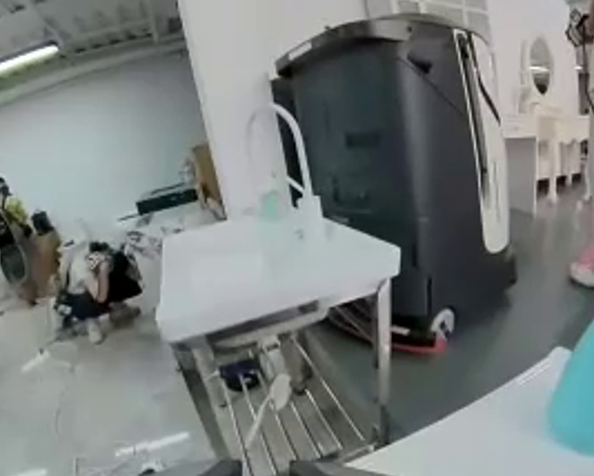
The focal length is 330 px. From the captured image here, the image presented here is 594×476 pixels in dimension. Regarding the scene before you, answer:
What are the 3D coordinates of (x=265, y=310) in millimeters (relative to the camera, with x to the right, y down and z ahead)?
(-56, 130, 591)

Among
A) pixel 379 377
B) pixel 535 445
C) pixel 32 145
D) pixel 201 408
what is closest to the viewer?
pixel 535 445

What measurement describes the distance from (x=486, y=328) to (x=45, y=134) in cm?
487.5

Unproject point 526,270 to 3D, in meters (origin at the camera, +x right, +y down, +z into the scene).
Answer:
(1.175, 0.132, 1.562)

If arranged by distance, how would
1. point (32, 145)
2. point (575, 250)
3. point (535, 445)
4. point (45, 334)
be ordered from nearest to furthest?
point (535, 445)
point (575, 250)
point (45, 334)
point (32, 145)

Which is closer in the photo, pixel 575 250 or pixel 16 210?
pixel 575 250

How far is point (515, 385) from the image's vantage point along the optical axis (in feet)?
0.992

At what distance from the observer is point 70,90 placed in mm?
3609

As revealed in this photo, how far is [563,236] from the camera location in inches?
76.76

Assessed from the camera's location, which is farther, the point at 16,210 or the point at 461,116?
the point at 16,210

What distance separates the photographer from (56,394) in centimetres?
154.4

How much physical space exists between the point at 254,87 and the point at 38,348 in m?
2.445

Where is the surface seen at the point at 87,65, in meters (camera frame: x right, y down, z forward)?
(-2.476, -2.197, 3.537)

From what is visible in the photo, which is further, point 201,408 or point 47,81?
point 47,81

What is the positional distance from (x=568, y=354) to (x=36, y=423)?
2.146 m

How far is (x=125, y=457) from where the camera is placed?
113.9 cm

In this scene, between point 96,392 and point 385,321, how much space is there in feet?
5.562

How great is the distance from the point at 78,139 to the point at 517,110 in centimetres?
482.7

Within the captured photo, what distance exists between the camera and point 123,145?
400.7cm

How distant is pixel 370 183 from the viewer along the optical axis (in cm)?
103.6

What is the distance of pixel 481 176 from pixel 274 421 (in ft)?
3.545

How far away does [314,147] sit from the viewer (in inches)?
47.27

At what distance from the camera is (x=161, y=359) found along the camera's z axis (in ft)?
6.057
